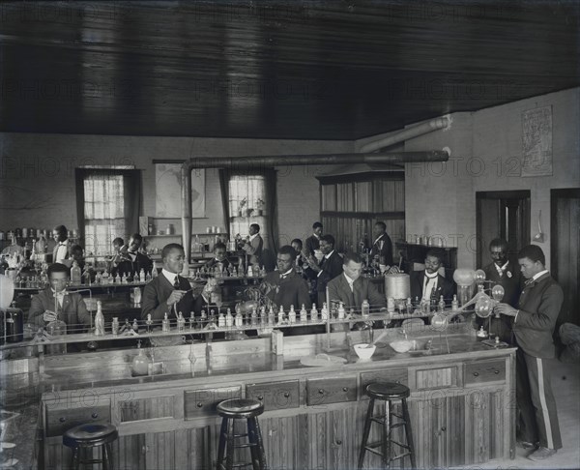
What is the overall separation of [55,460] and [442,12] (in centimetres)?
429

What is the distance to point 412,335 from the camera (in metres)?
5.96

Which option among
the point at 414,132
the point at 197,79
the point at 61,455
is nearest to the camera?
the point at 61,455

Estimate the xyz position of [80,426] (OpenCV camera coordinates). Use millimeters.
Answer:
(-1373, 1259, 4145)

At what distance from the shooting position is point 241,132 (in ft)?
44.1

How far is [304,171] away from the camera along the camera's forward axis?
1538 cm

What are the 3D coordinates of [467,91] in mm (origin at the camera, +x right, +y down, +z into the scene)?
(2358, -1908, 8398)

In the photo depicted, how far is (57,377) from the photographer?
482cm

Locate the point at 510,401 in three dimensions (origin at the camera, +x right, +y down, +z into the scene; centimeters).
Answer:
(192, 145, 548)

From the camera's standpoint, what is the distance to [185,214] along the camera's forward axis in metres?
13.2

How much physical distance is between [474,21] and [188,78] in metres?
3.61

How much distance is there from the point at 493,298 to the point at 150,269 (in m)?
6.69

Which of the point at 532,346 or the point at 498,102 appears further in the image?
the point at 498,102

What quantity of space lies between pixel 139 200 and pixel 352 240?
15.7ft

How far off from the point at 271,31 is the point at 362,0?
109 centimetres

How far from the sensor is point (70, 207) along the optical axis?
44.4 feet

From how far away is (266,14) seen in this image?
4848 mm

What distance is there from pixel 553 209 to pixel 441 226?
8.77ft

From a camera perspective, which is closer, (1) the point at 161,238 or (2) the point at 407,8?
(2) the point at 407,8

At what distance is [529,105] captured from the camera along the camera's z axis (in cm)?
869

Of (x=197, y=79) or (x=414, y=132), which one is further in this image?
(x=414, y=132)

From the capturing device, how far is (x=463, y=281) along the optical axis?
227 inches

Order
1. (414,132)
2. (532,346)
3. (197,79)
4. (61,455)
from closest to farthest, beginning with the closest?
(61,455), (532,346), (197,79), (414,132)
